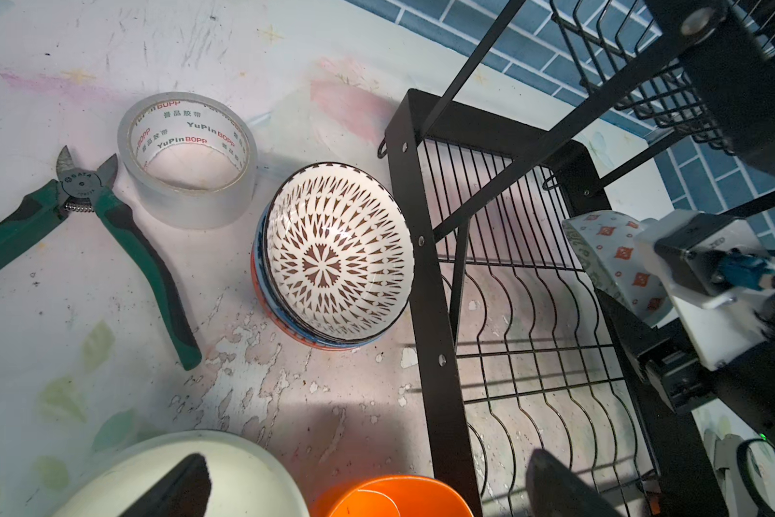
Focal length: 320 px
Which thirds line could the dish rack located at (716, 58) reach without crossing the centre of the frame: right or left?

right

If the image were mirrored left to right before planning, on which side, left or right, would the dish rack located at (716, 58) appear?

left

